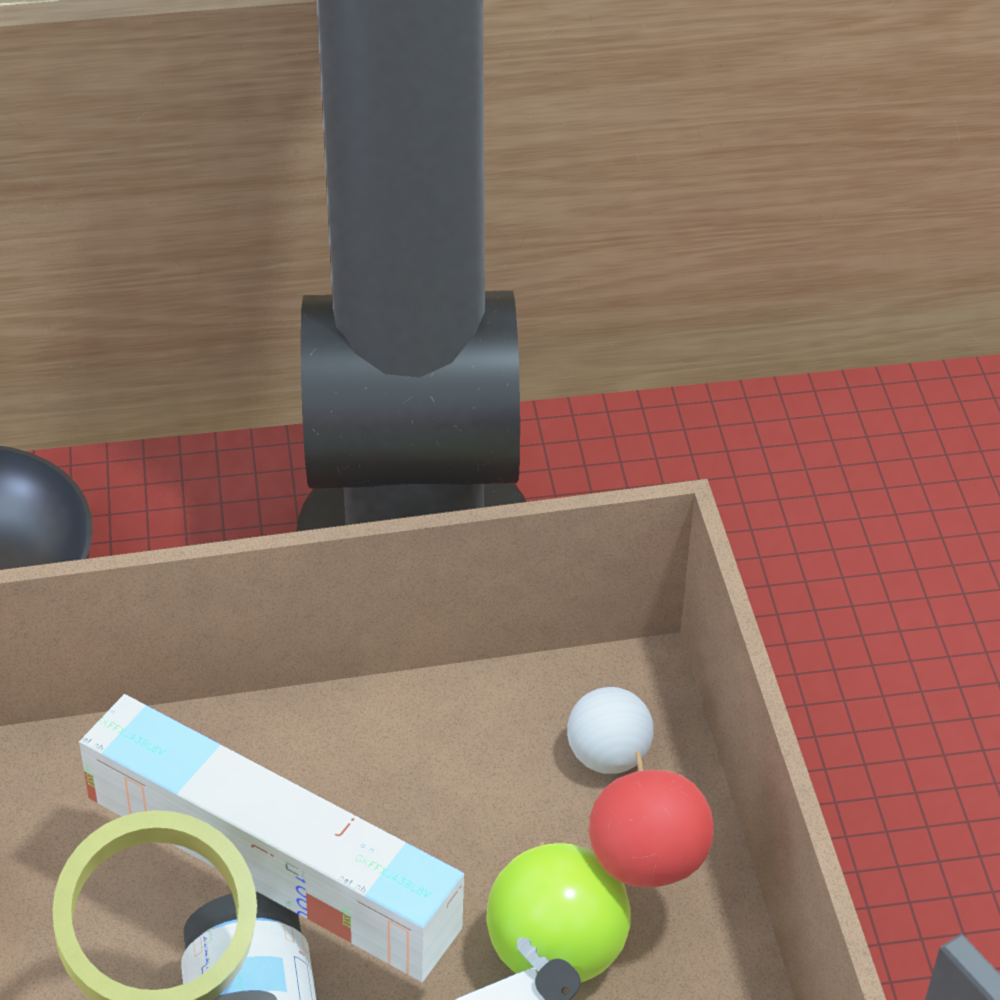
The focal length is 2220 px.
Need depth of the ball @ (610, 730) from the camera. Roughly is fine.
1.2 m
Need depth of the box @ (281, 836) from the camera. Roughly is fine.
1.1 m
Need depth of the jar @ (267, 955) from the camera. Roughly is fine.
1.1 m
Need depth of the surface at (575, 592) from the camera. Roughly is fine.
1.2 m
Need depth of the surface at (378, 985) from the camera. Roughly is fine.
1.1 m
